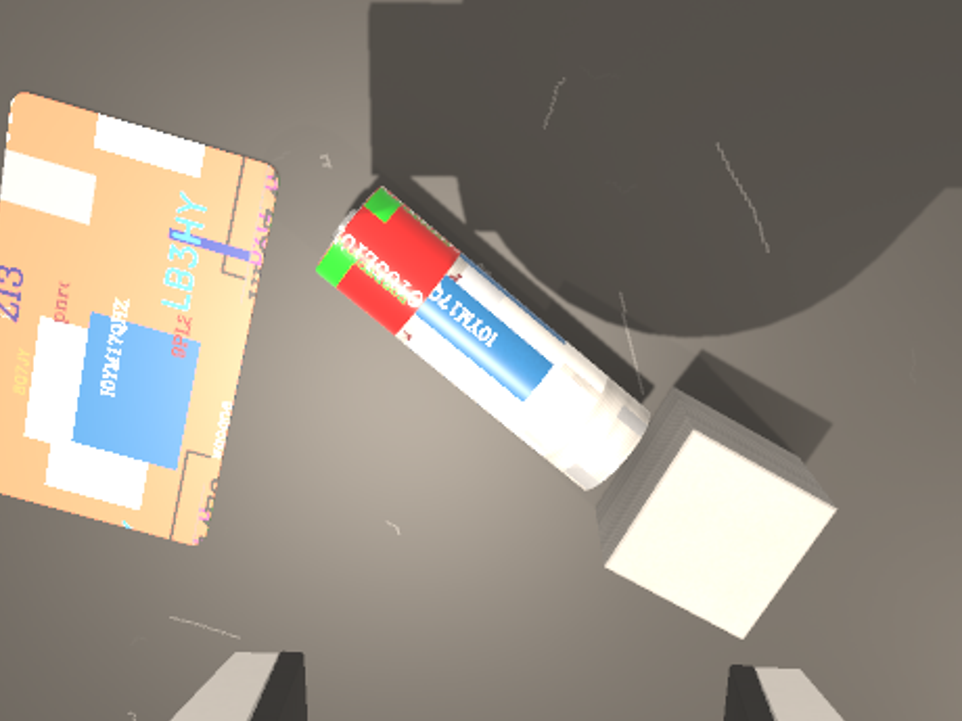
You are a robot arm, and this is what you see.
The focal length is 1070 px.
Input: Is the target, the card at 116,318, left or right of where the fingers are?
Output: left
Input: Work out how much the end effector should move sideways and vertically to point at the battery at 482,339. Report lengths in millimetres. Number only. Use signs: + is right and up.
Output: -8, 13
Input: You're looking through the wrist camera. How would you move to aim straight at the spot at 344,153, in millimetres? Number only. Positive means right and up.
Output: -36, 45
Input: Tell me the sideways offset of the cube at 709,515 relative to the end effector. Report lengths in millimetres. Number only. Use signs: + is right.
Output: 36
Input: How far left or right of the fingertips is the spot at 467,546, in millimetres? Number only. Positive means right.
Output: -12
